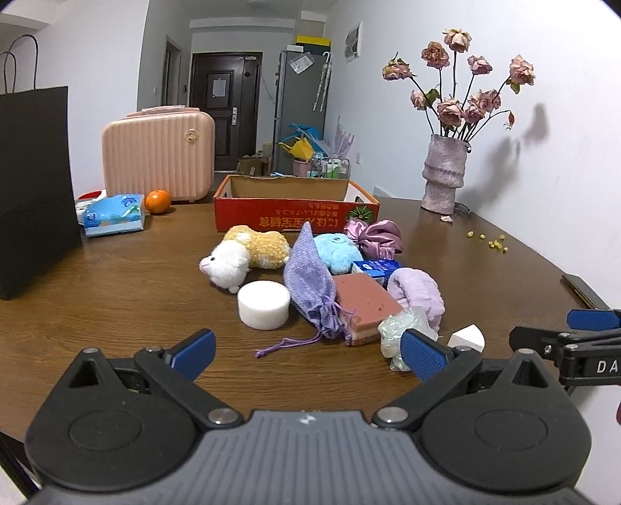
- the white round sponge_width: 0.06m
- nearest pick (the blue plush, the lilac towel roll near (412,288)): The lilac towel roll
- depth of the white round sponge: 0.32m
- the lilac towel roll near (412,288) distance from the white round sponge near (262,300): 0.18m
